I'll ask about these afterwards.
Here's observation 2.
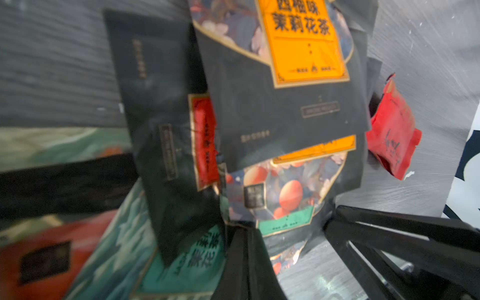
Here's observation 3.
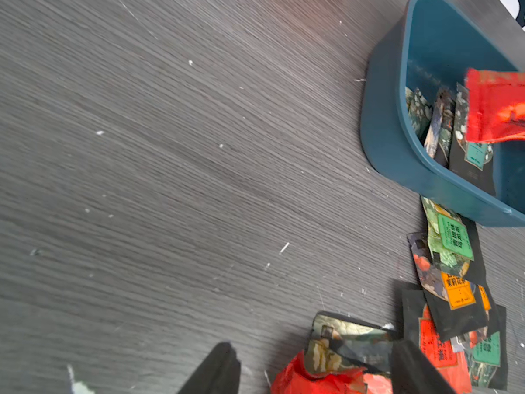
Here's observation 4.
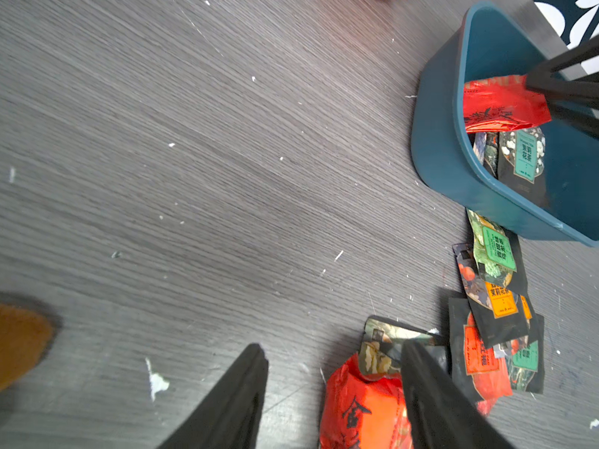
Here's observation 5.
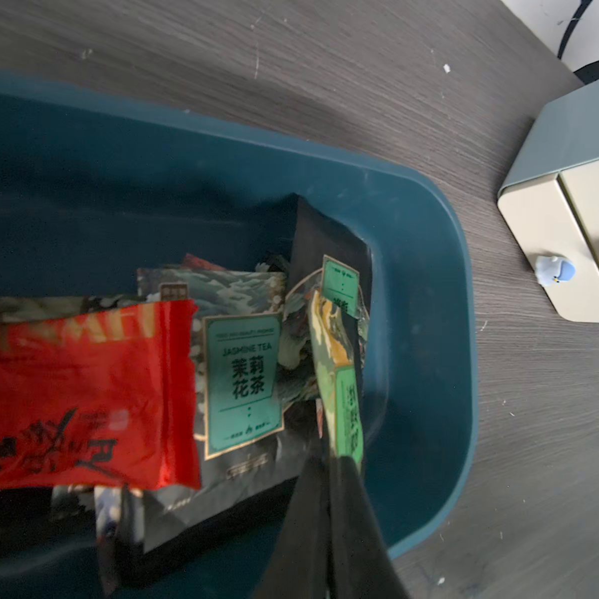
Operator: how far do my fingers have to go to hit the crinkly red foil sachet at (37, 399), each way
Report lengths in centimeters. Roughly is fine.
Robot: 9 left, 1 up, 2 forward
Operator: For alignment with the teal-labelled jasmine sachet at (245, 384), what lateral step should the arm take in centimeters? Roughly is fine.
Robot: 3 left
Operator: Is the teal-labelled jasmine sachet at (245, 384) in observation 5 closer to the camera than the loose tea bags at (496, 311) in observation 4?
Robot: Yes.
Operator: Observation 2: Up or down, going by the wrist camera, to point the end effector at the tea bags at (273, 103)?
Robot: up
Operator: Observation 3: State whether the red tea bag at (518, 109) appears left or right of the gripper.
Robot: right
